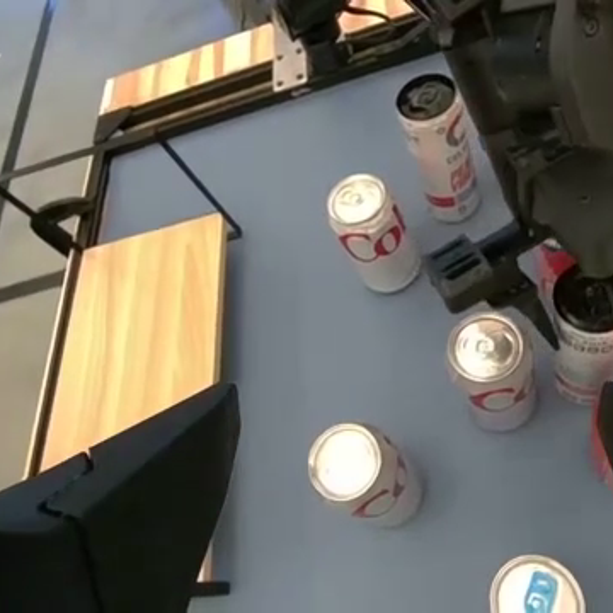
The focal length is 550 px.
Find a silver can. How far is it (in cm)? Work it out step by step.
Location: (489, 348)
Opposite edges: (451, 374), (534, 368)
Size in pixels = √((534 − 451)² + (374 − 368)²) = 83 px
True size ≈ 6.1 cm
Distance = focal length × true size / size in pixels = 550 × 6.1 / 83 = 40.4 cm
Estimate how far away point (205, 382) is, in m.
0.555
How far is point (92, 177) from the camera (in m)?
0.822
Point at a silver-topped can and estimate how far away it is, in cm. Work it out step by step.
Location: (535, 586)
Opposite edges: (492, 584), (576, 584)
Size in pixels = 576 − 492 = 84 px
True size ≈ 4.5 cm
Distance = focal length × true size / size in pixels = 550 × 4.5 / 84 = 29.5 cm
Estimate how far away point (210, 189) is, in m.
0.752
